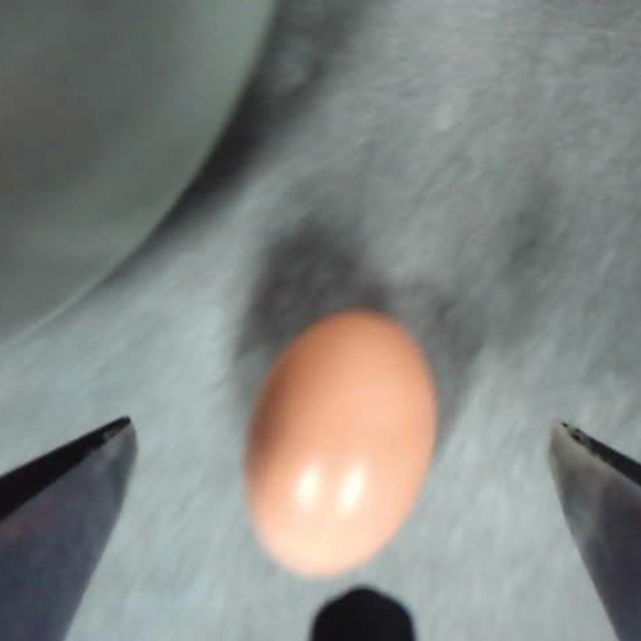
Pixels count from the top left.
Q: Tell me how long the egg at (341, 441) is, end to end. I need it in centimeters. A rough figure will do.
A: around 6 centimeters
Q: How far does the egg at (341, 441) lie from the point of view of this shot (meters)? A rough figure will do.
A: Roughly 0.13 meters.
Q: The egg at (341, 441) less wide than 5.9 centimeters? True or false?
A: true
